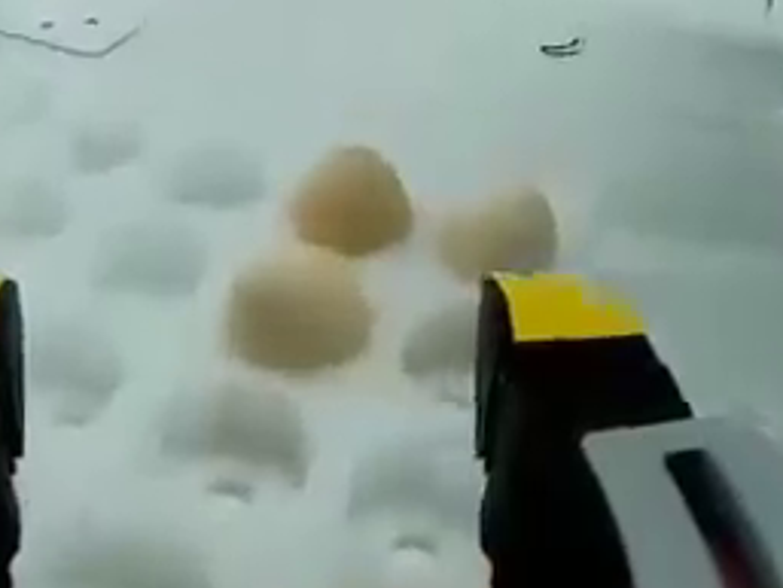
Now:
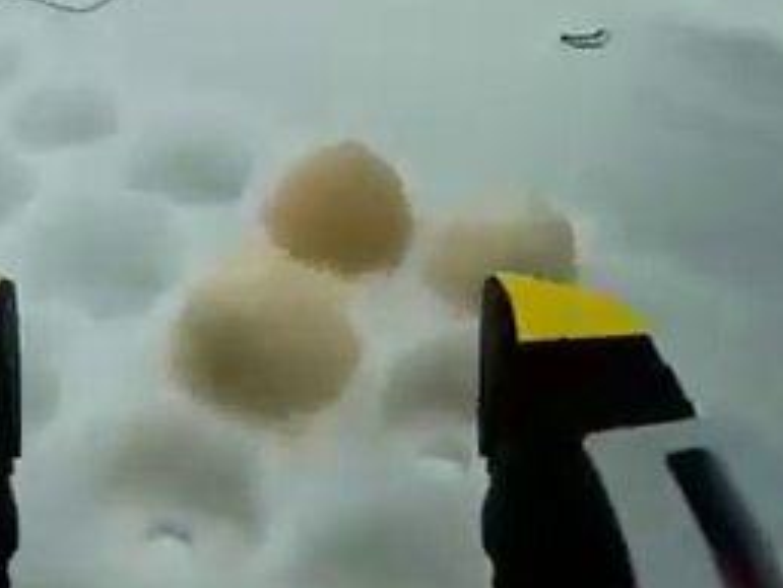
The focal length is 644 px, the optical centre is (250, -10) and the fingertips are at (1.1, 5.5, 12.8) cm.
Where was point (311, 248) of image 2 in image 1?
[328, 238]
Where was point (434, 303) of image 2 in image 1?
[439, 276]
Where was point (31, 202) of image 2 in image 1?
[75, 220]
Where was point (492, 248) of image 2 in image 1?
[487, 224]
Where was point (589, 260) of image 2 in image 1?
[580, 238]
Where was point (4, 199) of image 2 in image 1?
[49, 219]
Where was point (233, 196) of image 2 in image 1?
[254, 201]
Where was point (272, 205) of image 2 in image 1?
[292, 205]
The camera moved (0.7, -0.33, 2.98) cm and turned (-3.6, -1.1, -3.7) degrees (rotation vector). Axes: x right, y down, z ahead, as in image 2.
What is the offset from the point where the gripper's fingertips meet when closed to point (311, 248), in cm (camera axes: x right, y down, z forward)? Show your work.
Same point in image 1: (328, 238)
Lens distortion: noticeable, but triangulation still works here
With the camera's turn undone = (328, 238) rotated by (3.6, 1.1, 3.7) degrees = (324, 198)
Parallax in y = 198 - 248 = -50 px
Pixels from centre = 198 - (-10) = 208 px
Depth = (focal length * move down - pixels from centre * move ahead) / parallax = (644 * (-0.33) - 208 * 2.98) / (-50) = (-212.52 - 619.84) / (-50) = -832.36 / (-50) = 16.6 cm
Right of the camera ~ 1.7 cm
Down from the camera ~ 7.1 cm
From the fingertips = (right, down, depth) - fingertips = (1.7, 7.1, 16.6) - (1.1, 5.5, 12.8) = (0.6, 1.6, 3.8) cm
Between the fingers? no
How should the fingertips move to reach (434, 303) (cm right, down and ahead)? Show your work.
Same point in image 1: (439, 276)
Lens distortion: noticeable, but triangulation still works here
With the camera's turn undone = (439, 276) rotated by (3.6, 1.1, 3.7) degrees = (430, 242)
Parallax in y = 242 - 303 = -61 px
Pixels from centre = 242 - (-10) = 252 px
Depth = (focal length * move down - pixels from centre * move ahead) / parallax = (644 * (-0.33) - 252 * 2.98) / (-61) = (-212.52 - 750.96) / (-61) = -963.48 / (-61) = 15.8 cm
Right of the camera ~ 5.1 cm
Down from the camera ~ 8.7 cm
From the fingertips = (right, down, depth) - fingertips = (5.1, 8.7, 15.8) - (1.1, 5.5, 12.8) = (4.0, 3.2, 3.0) cm
Between the fingers? no
